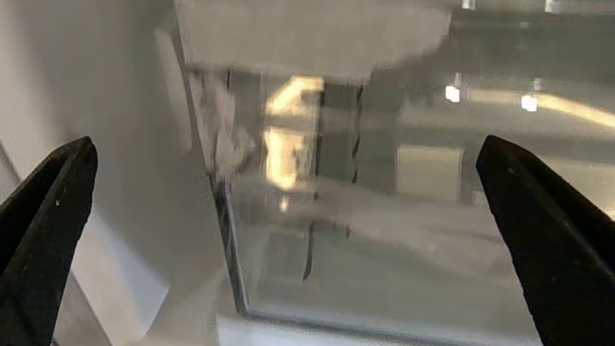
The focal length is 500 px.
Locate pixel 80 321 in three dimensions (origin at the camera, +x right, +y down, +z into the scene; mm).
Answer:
(-86, 57, 184)

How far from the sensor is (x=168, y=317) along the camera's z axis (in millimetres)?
194

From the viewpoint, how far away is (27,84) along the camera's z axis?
10.8 cm

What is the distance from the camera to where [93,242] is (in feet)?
0.527

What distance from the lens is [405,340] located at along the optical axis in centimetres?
19.0

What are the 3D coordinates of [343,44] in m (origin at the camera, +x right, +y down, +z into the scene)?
(0.007, -0.027, 0.105)

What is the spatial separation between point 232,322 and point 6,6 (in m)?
0.136

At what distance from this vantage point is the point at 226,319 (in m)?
0.192

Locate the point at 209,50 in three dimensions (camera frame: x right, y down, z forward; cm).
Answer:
(-2.1, -2.7, 10.7)

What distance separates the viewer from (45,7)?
0.337 ft

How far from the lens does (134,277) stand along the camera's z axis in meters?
0.172

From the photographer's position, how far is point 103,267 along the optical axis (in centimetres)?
16.4

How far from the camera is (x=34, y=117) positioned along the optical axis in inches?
4.48
